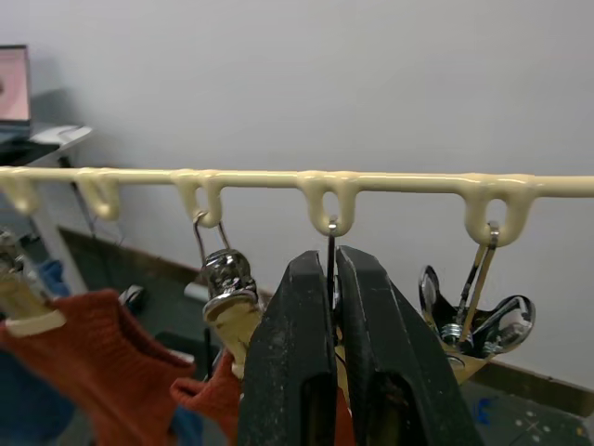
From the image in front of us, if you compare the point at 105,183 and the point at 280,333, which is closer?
the point at 280,333

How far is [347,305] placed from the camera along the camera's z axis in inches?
3.12

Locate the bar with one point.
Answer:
(260,177)

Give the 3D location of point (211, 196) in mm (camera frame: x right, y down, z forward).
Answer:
(-33, -9, 141)

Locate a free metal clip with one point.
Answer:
(474, 321)

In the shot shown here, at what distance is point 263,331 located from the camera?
0.231ft

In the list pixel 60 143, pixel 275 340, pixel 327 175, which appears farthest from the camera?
pixel 60 143

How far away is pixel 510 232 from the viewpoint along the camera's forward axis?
120mm

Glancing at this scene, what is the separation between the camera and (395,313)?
0.071 m

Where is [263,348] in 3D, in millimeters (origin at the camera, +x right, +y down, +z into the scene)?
(-6, 24, 66)

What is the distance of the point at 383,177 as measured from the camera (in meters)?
0.118

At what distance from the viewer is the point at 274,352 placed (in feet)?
0.213

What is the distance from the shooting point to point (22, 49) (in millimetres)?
913

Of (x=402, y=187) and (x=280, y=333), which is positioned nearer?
(x=280, y=333)

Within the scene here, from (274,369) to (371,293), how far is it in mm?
26

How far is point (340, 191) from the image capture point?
0.388 ft
